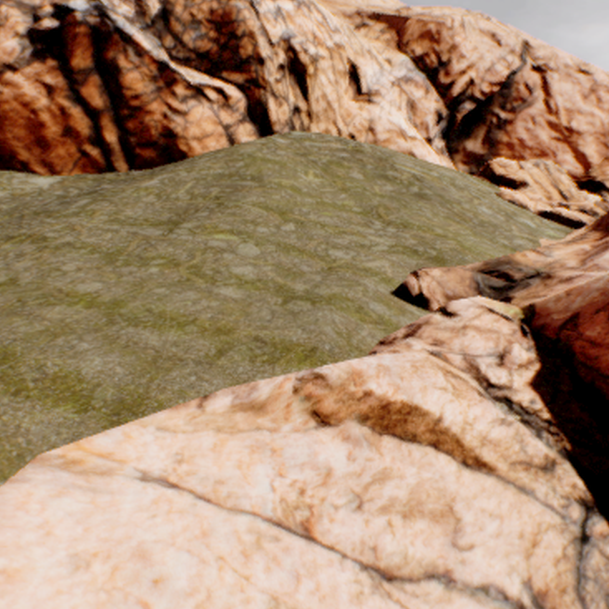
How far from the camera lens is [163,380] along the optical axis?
989 centimetres

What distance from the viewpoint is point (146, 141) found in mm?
30211

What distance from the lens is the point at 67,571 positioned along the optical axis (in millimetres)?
5107

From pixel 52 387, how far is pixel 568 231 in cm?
2946

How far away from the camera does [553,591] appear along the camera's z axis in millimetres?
7100

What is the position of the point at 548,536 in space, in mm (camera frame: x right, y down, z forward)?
(3562, 3381, 7752)

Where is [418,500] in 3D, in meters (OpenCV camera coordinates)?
(1.62, 2.76, 7.52)

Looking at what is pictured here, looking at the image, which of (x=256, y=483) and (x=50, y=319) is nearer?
(x=256, y=483)

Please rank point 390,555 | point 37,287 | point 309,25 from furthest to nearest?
point 309,25
point 37,287
point 390,555

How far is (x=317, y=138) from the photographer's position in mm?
33306

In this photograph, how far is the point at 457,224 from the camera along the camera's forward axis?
77.0 feet

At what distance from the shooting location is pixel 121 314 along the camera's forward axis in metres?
12.6

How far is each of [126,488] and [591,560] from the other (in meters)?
6.62

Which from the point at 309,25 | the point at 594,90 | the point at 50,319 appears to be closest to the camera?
the point at 50,319

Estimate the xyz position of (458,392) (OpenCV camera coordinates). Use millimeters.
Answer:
(2654, 1501, 9115)

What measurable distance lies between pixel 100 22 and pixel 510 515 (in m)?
30.8

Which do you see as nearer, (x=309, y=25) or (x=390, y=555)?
(x=390, y=555)

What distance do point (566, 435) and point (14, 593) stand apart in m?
8.21

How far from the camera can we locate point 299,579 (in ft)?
19.7

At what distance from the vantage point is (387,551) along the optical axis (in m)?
6.87

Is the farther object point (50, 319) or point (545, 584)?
point (50, 319)

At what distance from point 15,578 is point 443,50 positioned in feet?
171

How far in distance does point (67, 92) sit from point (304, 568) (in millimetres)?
30098
